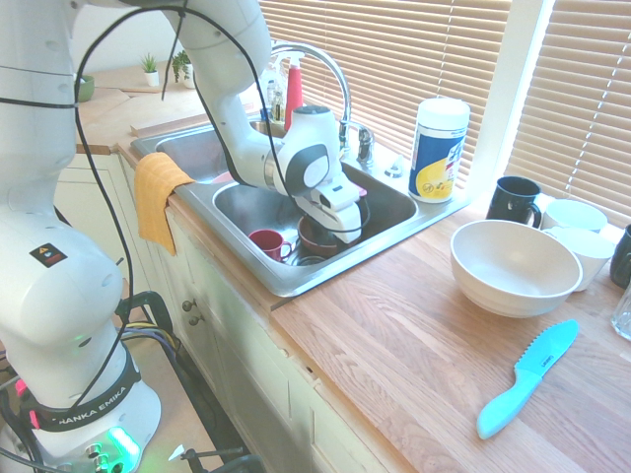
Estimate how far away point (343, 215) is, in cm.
73.4
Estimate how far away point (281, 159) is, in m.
0.635
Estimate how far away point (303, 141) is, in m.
0.643
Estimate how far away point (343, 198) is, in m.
0.724
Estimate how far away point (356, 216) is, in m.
0.748
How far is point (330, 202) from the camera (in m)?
0.723
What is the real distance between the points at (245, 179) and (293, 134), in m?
0.117
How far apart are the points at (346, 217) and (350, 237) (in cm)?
4.7
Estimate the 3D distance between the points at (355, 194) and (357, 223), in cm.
5.7
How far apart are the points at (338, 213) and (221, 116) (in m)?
0.269
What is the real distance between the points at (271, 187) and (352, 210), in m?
0.164
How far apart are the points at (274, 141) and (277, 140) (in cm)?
0.5
